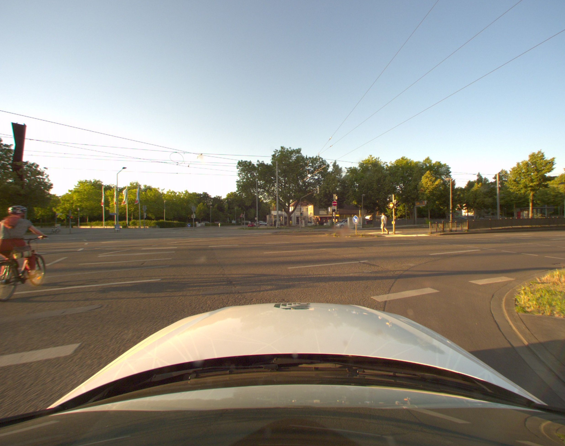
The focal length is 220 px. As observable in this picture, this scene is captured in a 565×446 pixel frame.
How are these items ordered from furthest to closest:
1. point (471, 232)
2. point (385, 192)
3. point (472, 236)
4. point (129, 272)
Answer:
point (385, 192) → point (471, 232) → point (472, 236) → point (129, 272)

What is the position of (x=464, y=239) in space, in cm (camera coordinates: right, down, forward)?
(1021, 93, 1211)

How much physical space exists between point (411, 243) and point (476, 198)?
34655 millimetres

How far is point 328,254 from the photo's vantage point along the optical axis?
824 cm

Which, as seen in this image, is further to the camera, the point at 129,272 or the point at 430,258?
the point at 430,258

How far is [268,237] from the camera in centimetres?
1427

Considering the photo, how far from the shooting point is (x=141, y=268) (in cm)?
611

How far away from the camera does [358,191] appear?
50430mm

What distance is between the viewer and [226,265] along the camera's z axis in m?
6.48

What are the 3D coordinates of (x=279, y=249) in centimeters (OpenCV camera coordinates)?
(-12, 109, 928)

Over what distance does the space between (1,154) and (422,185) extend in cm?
7033

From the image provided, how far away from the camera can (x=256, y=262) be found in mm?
6871

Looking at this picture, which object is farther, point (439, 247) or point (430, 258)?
point (439, 247)

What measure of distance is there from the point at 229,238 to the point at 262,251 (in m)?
5.50

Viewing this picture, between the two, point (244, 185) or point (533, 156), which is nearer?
point (533, 156)

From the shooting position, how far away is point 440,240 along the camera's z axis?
38.9 feet

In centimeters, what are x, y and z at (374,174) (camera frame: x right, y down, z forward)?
(1844, -963, 4367)

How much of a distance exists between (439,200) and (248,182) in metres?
48.4

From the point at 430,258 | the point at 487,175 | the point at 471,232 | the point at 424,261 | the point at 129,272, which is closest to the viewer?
the point at 129,272

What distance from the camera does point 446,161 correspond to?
51396 mm

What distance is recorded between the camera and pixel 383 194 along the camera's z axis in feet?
137

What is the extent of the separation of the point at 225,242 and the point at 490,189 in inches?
2496

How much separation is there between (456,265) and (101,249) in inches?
514
